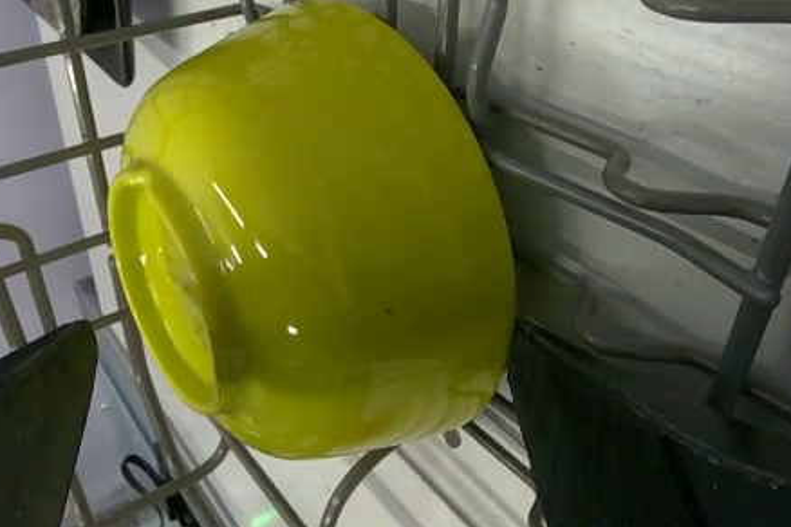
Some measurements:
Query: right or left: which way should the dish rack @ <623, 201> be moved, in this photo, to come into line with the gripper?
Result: left
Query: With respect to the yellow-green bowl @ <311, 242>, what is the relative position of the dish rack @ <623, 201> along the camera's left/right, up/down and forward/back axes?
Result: right 5.4 cm, up 0.7 cm, back 0.1 cm
